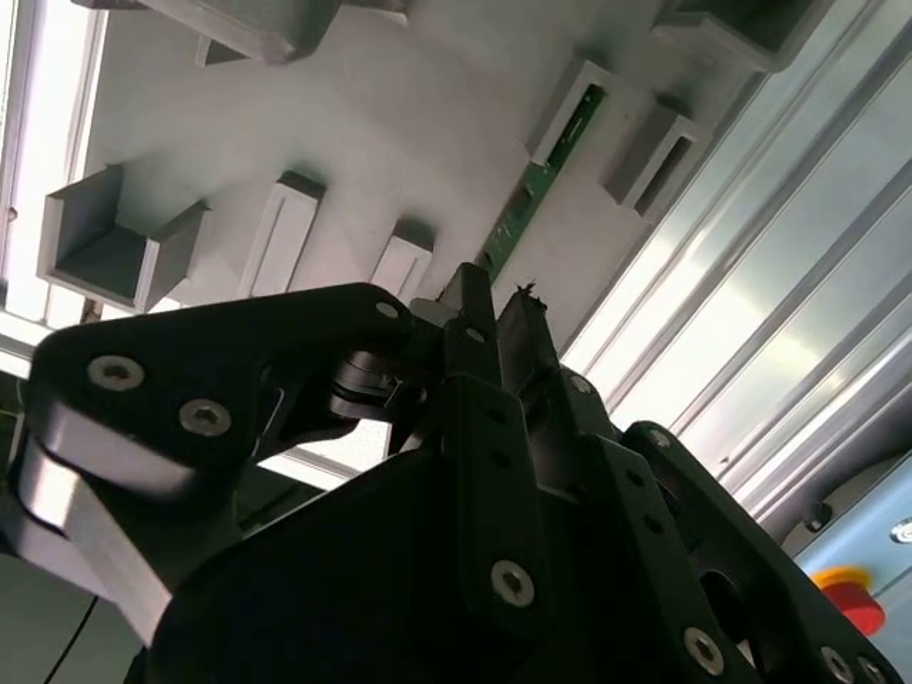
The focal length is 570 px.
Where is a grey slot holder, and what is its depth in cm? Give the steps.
Position in the image: (755, 32)
Endpoints: (660, 36), (808, 36)
Size in the image = 808 - 660 = 148 px
True size ≈ 4.7 cm
Depth = focal length · true size / size in the image = 570 · 4.7 / 148 = 18.1 cm
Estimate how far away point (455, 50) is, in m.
0.195
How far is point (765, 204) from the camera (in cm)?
22.9
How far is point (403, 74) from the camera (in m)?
0.198
